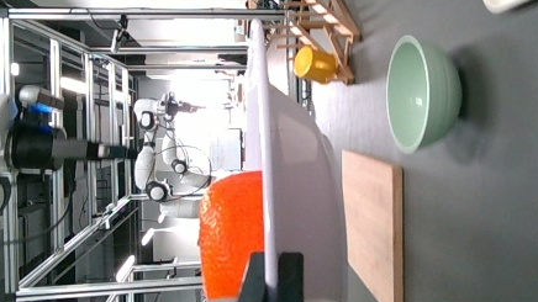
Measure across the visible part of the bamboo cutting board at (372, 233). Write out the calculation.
Real size ≈ 23.7 cm
Edge pixels: (372, 158), (372, 292)
Apparent size = 292 - 158 = 134 px
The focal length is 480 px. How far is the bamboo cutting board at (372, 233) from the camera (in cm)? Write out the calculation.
Distance from the camera = focal length × real size / apparent size = 480 × 23.7 / 134 = 84.9 cm
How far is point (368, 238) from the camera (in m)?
0.859
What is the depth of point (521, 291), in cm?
43.1
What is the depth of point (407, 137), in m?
0.576
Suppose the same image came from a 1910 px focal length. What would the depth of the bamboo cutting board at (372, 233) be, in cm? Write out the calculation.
Distance from the camera = focal length × real size / apparent size = 1910 × 23.7 / 134 = 337.8 cm
